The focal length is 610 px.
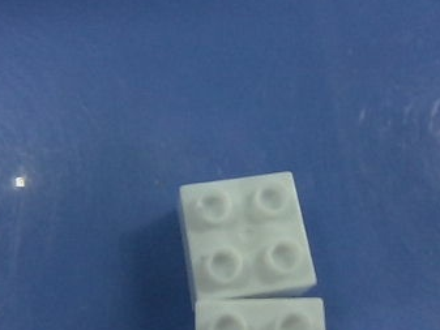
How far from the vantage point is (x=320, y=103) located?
20.2 centimetres

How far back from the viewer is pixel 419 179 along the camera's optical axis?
19.5 cm

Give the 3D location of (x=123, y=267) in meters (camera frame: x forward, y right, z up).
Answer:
(0.176, -0.028, -0.030)

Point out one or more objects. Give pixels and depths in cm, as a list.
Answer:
- loose block (246, 235): 16.1 cm

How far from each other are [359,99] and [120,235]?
9.1 cm

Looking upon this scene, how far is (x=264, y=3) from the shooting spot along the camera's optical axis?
215 millimetres

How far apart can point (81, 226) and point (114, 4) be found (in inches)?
3.14

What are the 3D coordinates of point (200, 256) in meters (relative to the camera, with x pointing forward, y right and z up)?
(0.158, -0.005, -0.024)

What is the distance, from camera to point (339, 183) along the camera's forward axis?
19.2 centimetres

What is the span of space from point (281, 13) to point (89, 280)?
0.112 meters

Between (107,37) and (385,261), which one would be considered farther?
(107,37)

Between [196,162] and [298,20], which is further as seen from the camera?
[298,20]

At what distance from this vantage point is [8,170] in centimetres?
18.4

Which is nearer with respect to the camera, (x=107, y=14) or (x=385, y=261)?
(x=385, y=261)

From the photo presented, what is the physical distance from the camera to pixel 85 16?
20.7cm

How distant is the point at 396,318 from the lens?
177mm

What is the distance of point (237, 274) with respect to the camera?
157mm
